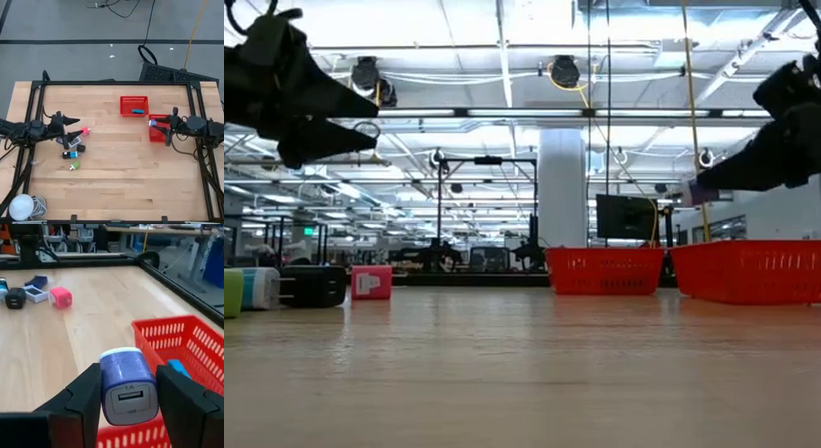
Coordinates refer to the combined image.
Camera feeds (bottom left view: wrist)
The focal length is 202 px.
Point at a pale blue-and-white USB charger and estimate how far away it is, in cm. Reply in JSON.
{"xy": [125, 382], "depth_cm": 9.4}
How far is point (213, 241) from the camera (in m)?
2.845
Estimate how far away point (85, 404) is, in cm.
6.4
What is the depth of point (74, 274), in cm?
61.4
